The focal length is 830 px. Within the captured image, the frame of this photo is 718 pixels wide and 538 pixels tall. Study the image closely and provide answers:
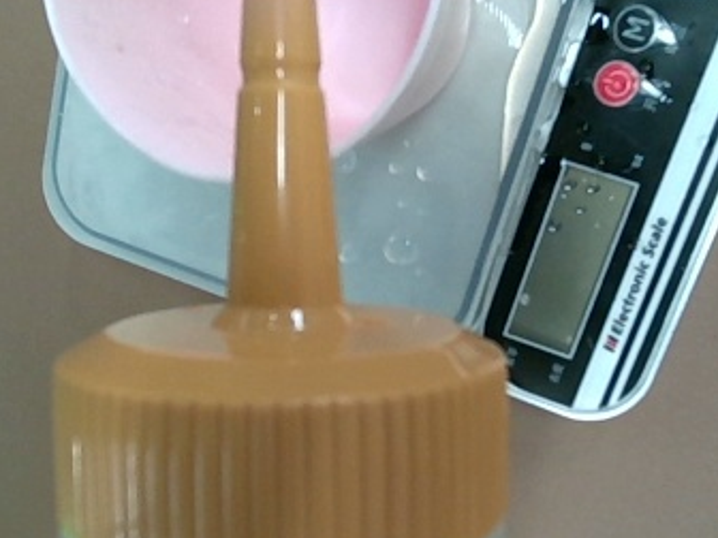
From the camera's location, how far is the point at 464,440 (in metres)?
0.187

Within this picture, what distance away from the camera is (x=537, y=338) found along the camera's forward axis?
9.64 inches

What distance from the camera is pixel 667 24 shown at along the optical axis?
0.216 m

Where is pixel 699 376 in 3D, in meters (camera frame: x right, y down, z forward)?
(0.106, 0.034, 0.252)

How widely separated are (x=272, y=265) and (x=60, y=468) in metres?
0.029

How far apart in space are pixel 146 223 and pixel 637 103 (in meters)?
0.150

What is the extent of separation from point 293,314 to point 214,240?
17.3 cm

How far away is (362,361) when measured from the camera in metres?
0.079

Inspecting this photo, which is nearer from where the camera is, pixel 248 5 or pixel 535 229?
pixel 248 5

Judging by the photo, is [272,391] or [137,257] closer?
[272,391]

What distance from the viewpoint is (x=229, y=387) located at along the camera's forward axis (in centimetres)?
7.1

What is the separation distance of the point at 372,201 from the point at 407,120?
2.5 cm

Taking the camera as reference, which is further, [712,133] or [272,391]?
[712,133]

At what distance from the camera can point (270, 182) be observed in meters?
0.091

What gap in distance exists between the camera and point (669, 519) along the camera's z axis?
0.264 metres

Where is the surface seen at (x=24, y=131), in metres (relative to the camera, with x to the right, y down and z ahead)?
(-0.124, -0.051, 0.313)

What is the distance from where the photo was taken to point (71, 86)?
0.260m
